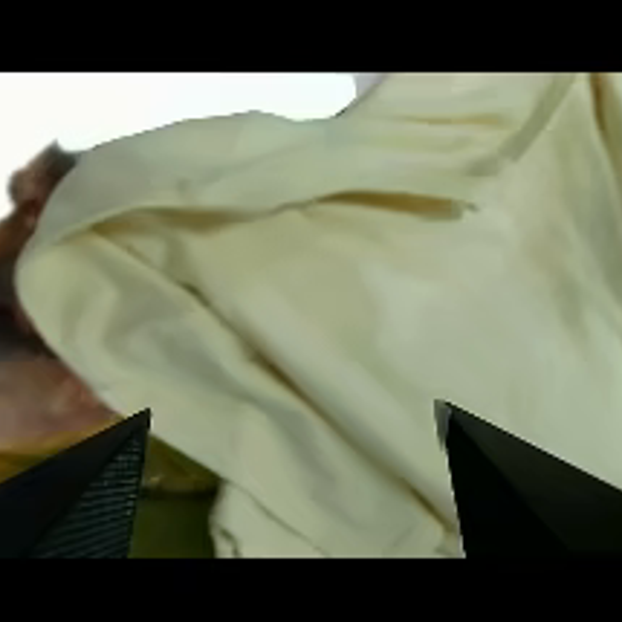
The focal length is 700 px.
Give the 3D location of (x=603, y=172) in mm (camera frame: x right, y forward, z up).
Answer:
(185, 447, 88)

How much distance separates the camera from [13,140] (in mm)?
302

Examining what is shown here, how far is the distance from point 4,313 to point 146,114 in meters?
0.113

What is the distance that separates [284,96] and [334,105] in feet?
0.094

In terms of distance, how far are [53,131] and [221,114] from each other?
3.11 inches

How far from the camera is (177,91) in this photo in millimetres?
332

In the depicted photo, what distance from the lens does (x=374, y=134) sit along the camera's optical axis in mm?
367

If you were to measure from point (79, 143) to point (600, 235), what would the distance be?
325mm

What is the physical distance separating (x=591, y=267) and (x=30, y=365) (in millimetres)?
343

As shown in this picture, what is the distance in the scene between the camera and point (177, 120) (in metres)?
0.334

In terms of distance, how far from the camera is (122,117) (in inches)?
12.68

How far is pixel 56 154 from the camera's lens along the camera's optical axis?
0.310m

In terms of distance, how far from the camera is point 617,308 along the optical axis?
1.519ft

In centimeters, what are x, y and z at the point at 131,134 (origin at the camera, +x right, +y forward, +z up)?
(-8.1, 31.5, 8.0)

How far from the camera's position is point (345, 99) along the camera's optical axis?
14.73 inches

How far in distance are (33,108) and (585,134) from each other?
1.064 ft

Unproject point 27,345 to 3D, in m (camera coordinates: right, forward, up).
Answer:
(-0.127, 0.307, -0.016)

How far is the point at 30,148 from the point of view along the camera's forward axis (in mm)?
305
